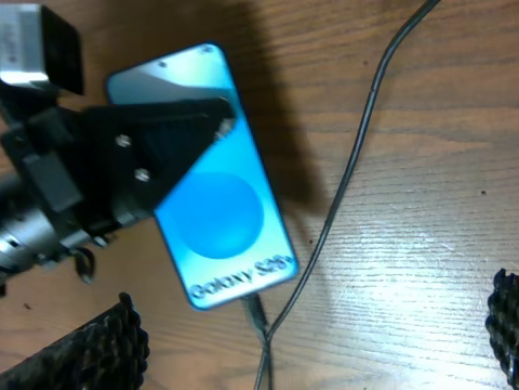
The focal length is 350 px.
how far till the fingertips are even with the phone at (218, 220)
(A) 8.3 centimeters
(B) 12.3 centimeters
B
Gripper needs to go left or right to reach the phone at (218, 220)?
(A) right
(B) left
B
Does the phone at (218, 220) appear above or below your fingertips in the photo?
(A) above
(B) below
A
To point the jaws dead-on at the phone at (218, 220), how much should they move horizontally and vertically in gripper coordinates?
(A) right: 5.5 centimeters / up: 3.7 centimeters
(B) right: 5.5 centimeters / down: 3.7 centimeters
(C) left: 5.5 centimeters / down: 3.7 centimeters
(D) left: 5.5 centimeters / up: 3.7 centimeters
C
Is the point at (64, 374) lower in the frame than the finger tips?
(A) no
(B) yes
B
